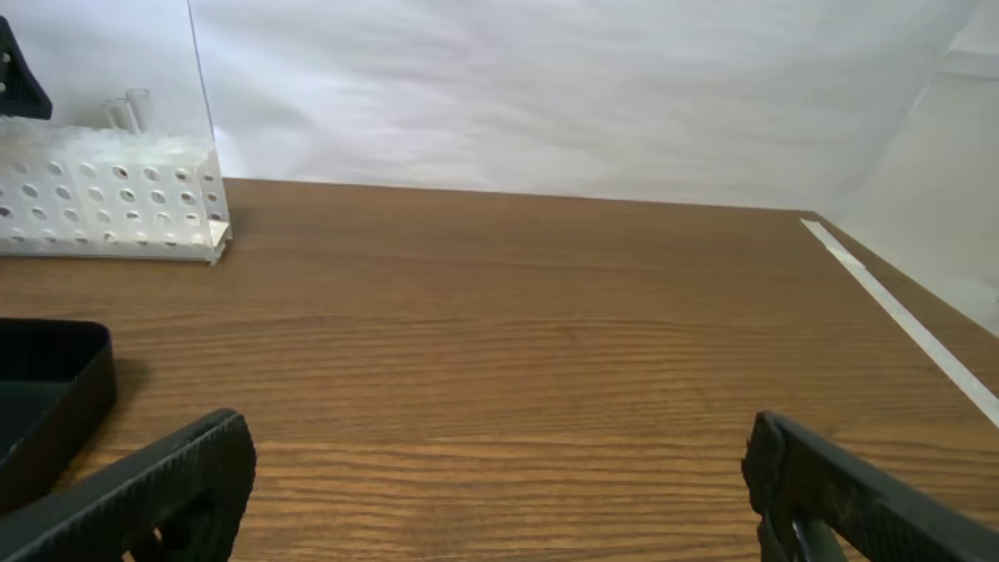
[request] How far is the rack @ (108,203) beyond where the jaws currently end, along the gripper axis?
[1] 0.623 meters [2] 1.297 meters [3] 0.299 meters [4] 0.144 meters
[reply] [3] 0.299 meters
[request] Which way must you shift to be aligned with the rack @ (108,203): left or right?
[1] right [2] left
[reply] [2] left
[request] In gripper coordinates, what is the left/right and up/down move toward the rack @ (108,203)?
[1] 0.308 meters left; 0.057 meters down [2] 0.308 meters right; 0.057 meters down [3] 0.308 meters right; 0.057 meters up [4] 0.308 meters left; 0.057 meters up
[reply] [1] 0.308 meters left; 0.057 meters down
